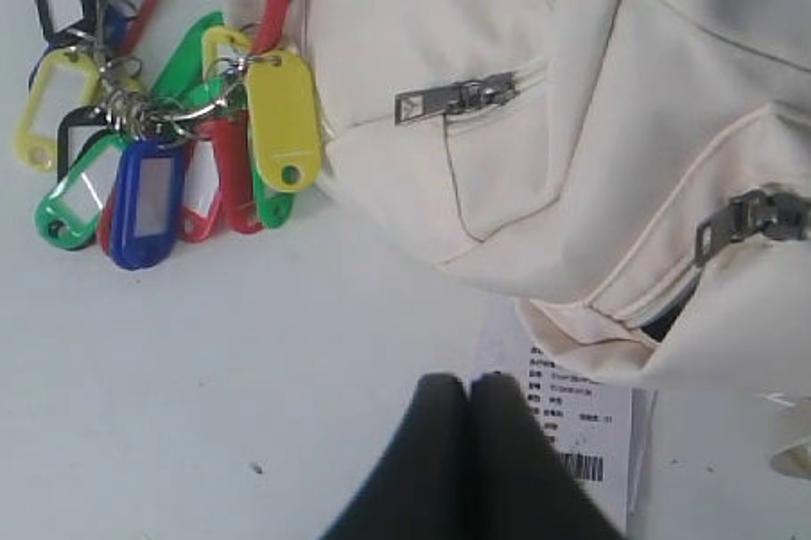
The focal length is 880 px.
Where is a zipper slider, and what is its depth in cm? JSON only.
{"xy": [460, 99], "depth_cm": 25.1}
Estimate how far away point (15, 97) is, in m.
0.342
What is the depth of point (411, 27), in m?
0.272
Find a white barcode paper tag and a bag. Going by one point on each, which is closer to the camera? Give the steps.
White barcode paper tag: pixel (584, 415), depth ≈ 31.8 cm
Bag: pixel (679, 78), depth ≈ 18.1 cm
Depths: 18.1 < 31.8
Closer to the camera: bag
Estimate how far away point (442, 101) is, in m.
0.254
